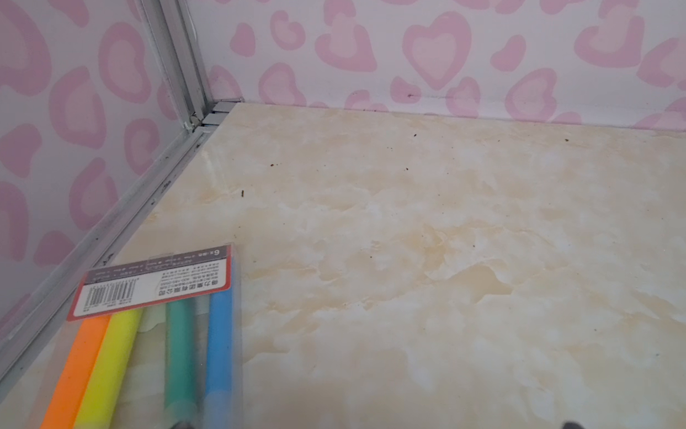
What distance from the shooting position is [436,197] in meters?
0.313

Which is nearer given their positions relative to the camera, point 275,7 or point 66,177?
point 66,177

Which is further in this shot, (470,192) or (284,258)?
(470,192)

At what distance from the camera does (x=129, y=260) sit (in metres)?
0.280

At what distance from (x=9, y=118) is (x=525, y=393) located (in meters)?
0.393

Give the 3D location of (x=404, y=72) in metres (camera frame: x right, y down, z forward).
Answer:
(0.072, -0.152, 0.430)

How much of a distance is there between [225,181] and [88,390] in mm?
186

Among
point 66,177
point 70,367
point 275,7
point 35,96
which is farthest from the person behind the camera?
point 275,7

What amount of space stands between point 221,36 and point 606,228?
43.7 centimetres

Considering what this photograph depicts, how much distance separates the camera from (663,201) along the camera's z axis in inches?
11.56

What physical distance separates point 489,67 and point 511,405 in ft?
1.113

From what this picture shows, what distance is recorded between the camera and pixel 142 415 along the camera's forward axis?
0.194 metres

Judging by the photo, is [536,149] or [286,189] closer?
[286,189]

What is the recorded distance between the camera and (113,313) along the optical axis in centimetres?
22.8

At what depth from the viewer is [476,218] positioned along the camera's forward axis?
29.2 cm

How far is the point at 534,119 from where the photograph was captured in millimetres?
432

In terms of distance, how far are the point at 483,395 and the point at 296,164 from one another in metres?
0.245

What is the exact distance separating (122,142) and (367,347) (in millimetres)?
332

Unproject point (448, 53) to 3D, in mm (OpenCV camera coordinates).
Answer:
(118, -165, 409)

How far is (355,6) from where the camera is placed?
0.401 meters

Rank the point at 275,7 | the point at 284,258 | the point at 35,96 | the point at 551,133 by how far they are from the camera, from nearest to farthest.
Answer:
the point at 284,258 → the point at 35,96 → the point at 551,133 → the point at 275,7

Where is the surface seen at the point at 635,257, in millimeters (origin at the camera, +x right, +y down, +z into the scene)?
(214, 30, 253)

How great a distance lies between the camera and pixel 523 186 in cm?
31.8
